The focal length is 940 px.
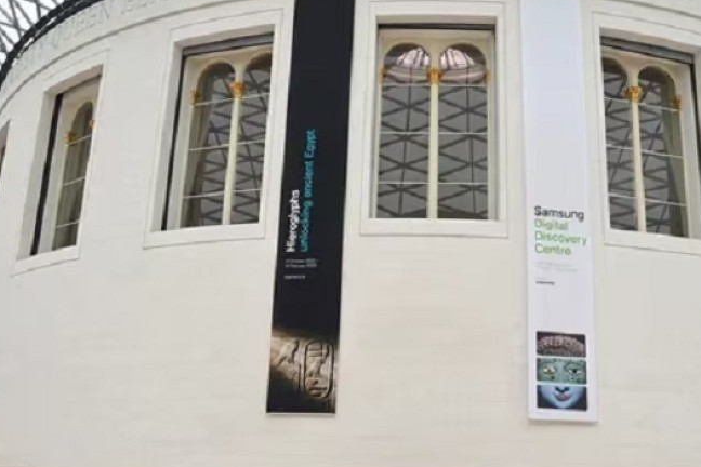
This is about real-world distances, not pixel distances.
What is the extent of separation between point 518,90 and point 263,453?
10.1 meters

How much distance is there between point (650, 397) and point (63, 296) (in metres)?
14.4

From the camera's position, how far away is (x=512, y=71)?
22.3 m

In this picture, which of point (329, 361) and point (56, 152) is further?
point (56, 152)

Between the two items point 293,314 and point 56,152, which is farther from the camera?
point 56,152

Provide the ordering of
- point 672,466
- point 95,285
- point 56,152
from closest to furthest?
point 672,466 < point 95,285 < point 56,152

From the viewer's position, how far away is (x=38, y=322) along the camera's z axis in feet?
80.3

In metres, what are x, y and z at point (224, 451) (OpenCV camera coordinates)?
(-2.68, 4.68, 20.53)

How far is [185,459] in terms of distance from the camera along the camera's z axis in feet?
68.4

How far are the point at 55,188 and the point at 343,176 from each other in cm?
990

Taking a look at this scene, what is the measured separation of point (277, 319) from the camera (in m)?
20.9

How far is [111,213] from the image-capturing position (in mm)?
24022

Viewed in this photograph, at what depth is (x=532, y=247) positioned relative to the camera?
2064cm

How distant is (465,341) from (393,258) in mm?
2441

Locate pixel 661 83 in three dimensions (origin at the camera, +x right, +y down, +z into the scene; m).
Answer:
(8.35, -4.03, 24.57)

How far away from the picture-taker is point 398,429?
65.3ft

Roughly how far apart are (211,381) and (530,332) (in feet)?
23.3

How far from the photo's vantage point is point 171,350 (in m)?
21.8

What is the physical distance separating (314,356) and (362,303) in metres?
1.56

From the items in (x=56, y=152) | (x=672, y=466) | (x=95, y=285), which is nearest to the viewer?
(x=672, y=466)

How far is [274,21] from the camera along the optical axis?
23924mm

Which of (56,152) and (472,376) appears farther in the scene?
(56,152)

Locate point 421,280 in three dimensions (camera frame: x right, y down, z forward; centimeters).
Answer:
(158, 104, 2072)
